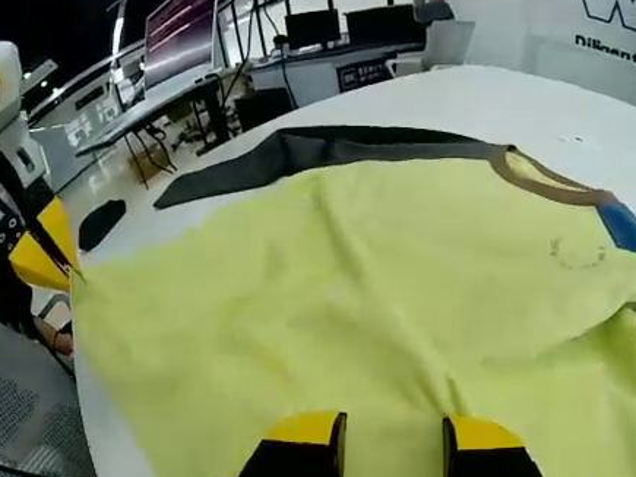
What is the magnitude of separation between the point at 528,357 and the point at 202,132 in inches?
155.78

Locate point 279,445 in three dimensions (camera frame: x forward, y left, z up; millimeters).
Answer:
(78, 15, -62)

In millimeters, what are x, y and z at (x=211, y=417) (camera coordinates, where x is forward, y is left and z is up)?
(134, 61, -89)

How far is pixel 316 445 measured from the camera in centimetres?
7.7

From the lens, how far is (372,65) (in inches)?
77.41

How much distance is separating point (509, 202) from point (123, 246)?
1.334ft

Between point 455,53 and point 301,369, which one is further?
point 455,53

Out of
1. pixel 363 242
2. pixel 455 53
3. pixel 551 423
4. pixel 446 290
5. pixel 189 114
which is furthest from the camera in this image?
pixel 189 114

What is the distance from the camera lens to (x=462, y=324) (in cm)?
13.7

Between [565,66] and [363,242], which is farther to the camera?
[565,66]

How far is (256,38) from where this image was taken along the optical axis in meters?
4.66

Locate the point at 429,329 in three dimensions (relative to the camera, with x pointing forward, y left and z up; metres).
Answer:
(0.141, -0.054, -0.045)

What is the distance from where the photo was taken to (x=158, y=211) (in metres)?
0.36

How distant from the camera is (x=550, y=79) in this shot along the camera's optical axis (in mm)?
637

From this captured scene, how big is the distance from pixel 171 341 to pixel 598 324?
0.837 ft

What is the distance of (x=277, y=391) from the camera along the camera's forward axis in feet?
0.46

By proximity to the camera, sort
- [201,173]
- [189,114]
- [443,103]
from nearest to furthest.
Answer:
[201,173] → [443,103] → [189,114]

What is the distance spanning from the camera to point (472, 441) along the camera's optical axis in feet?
0.21

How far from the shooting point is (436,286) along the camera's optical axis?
0.526 ft

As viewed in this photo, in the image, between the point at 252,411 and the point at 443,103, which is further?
the point at 443,103

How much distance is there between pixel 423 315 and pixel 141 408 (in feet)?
0.59

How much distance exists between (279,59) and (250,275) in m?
2.61

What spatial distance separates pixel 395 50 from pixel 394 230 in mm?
2342
